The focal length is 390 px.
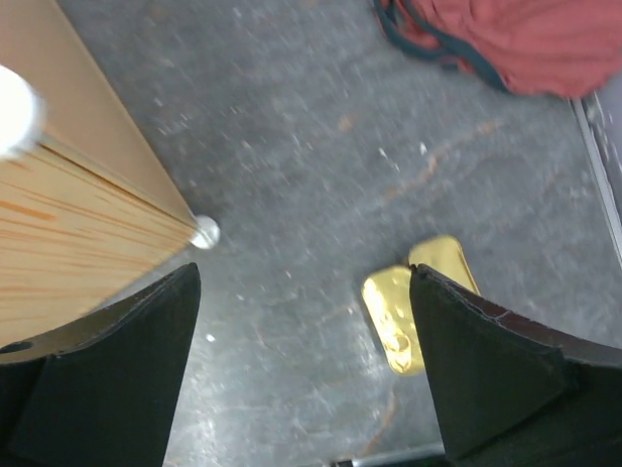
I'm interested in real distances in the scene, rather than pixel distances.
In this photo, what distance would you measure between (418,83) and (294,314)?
1.023 feet

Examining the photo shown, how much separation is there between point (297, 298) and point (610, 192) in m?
0.386

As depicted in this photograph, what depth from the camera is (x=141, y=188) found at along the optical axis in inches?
11.39

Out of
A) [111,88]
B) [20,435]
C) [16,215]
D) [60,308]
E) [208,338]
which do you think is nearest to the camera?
[20,435]

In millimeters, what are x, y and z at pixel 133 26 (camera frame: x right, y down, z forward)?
(-226, -263, 495)

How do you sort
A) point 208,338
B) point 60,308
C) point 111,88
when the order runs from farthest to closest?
point 111,88 → point 208,338 → point 60,308

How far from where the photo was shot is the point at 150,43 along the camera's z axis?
1.610ft

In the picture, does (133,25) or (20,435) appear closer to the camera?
(20,435)

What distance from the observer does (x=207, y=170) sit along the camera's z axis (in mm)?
464

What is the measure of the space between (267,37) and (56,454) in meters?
0.506

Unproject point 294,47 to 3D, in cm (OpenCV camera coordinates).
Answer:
(-2.0, -23.0, 48.6)

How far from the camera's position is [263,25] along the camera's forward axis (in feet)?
1.611

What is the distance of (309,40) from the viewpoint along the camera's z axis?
1.597ft

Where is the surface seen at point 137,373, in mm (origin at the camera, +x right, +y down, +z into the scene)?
(-43, 35, 97)

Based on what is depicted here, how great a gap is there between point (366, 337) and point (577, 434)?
14.95 inches

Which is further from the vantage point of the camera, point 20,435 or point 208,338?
point 208,338

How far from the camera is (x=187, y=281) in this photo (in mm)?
135

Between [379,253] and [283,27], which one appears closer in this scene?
[379,253]

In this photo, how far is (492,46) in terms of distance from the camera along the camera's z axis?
1.475ft

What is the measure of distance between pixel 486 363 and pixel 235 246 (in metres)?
0.384

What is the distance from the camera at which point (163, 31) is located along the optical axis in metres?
0.493

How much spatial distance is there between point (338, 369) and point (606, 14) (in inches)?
18.93

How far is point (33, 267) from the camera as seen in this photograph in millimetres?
274
